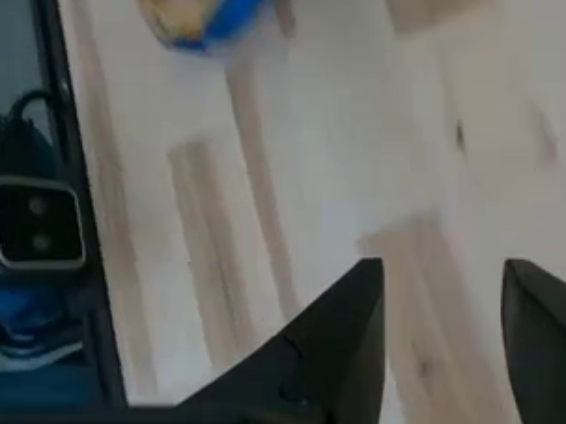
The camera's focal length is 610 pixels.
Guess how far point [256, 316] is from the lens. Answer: 280 mm.
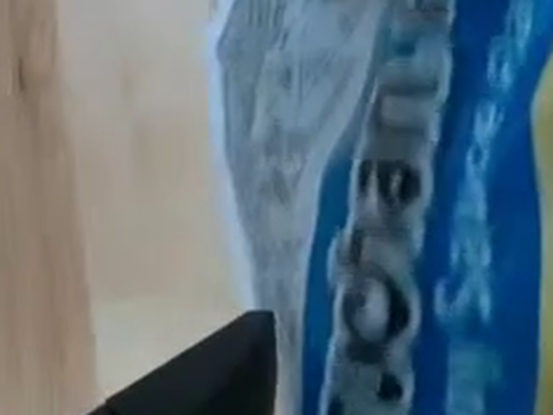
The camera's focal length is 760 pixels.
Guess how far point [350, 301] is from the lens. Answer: 98 mm.
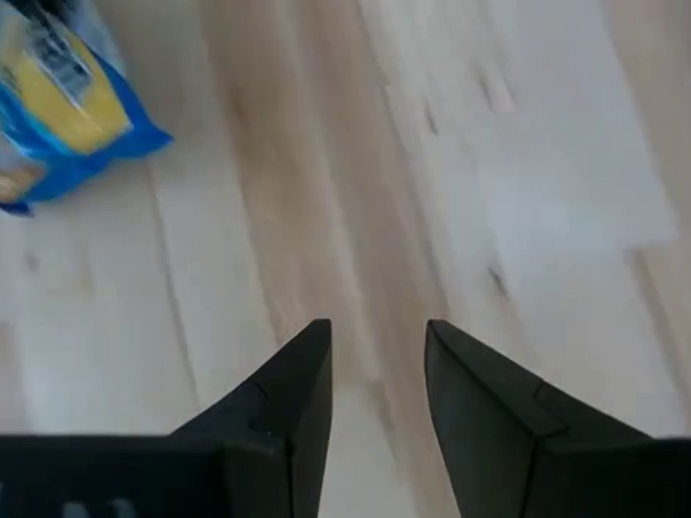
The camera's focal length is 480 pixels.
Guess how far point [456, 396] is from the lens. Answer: 82 mm.
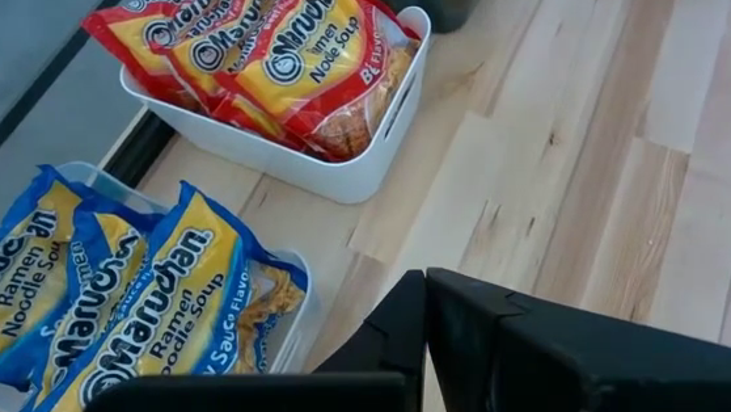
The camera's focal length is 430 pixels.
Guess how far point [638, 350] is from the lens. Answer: 50 mm.
